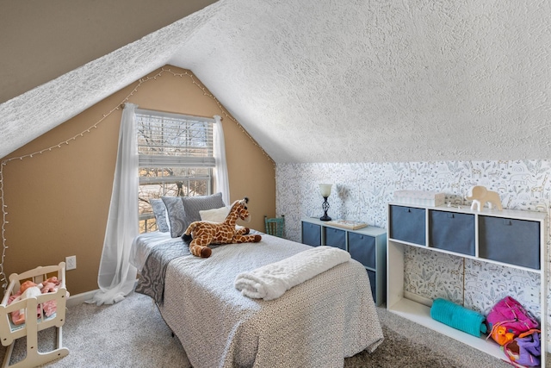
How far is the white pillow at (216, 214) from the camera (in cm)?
255.4
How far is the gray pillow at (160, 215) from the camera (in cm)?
268.2
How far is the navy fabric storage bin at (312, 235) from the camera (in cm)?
311.5
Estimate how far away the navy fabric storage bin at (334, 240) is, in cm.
283.7
